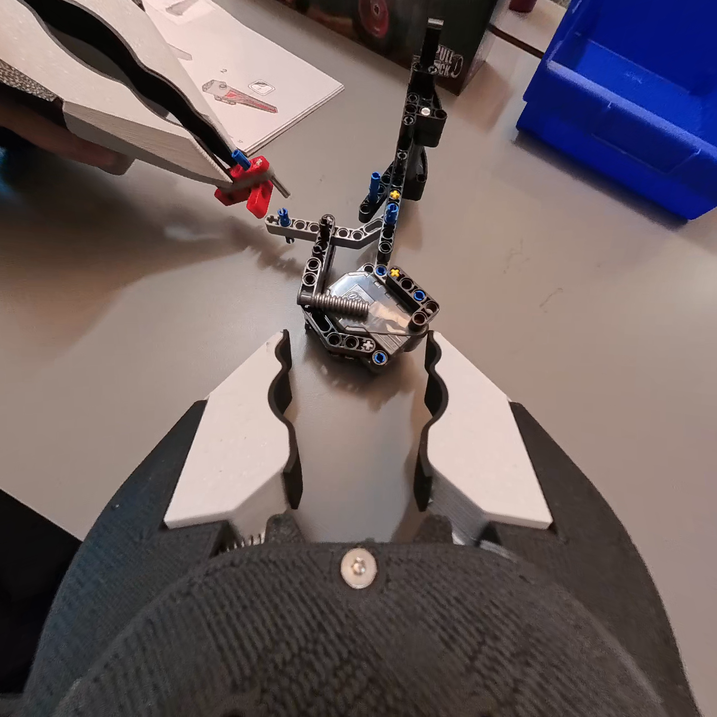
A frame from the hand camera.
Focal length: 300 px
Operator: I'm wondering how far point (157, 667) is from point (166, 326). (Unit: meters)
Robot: I get 0.153 m.
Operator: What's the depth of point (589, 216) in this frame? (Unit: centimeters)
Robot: The camera is 25.8 cm from point (589, 216).
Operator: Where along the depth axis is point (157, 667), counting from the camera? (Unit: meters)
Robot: Roughly 0.040 m.
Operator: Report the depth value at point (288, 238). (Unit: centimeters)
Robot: Roughly 17.3 cm from the viewpoint.
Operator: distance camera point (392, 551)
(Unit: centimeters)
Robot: Its depth is about 5.2 cm.
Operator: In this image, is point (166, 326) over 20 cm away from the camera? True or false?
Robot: false
